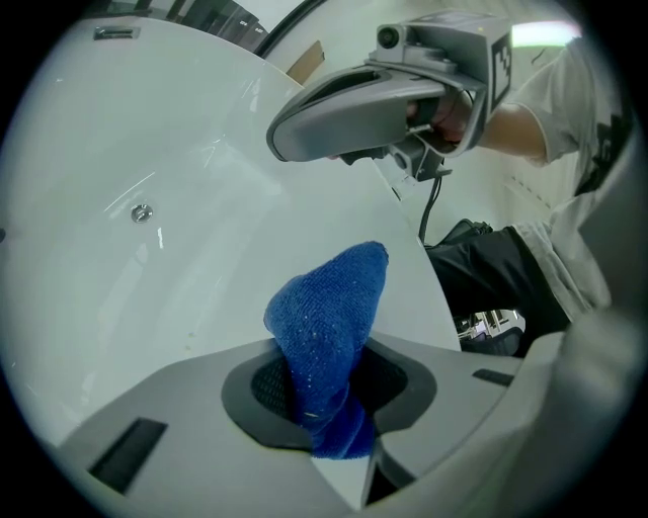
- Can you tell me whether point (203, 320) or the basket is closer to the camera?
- I don't see the basket anywhere in the frame.
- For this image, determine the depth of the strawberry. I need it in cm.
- I can't see the strawberry here.
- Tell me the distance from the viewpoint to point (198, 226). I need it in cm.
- About 42.0 centimetres from the camera.
